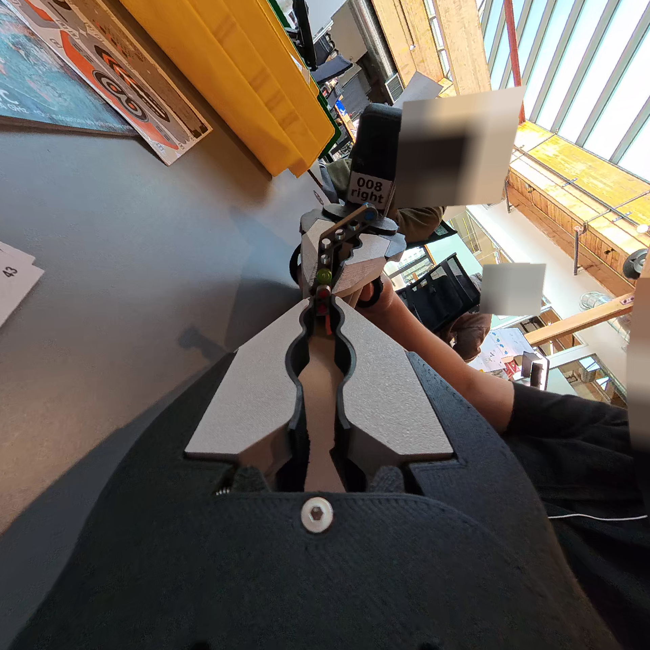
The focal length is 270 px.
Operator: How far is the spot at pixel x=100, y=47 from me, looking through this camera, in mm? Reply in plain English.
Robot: The spot at pixel x=100, y=47 has a depth from the camera of 195 mm.
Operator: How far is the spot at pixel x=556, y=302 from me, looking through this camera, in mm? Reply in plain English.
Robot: The spot at pixel x=556, y=302 has a depth from the camera of 4660 mm.
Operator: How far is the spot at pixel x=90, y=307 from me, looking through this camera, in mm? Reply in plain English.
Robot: The spot at pixel x=90, y=307 has a depth from the camera of 115 mm.
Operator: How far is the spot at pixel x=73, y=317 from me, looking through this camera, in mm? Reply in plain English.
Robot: The spot at pixel x=73, y=317 has a depth from the camera of 108 mm.
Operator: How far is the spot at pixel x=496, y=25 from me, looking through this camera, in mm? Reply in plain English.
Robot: The spot at pixel x=496, y=25 has a depth from the camera of 4977 mm.
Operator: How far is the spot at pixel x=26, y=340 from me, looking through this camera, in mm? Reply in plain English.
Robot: The spot at pixel x=26, y=340 has a depth from the camera of 94 mm.
